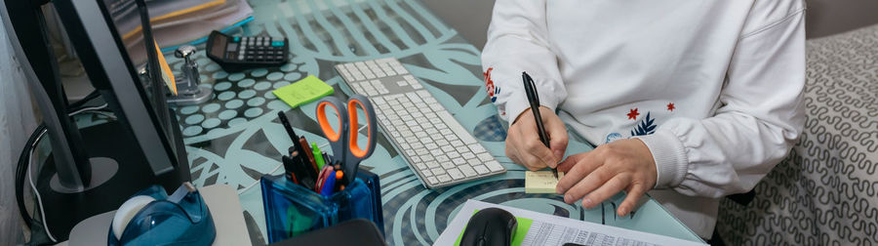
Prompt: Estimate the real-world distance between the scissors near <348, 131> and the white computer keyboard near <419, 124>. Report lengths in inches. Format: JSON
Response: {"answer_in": 16.1}

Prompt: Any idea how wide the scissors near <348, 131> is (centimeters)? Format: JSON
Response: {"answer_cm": 6.7}

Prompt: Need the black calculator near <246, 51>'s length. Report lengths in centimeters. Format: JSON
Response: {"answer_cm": 16.7}

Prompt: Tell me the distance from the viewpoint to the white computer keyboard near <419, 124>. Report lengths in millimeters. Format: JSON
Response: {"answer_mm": 1461}

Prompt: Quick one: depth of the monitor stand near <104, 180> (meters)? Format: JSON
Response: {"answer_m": 1.339}

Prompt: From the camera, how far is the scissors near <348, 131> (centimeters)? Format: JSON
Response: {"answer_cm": 106.0}

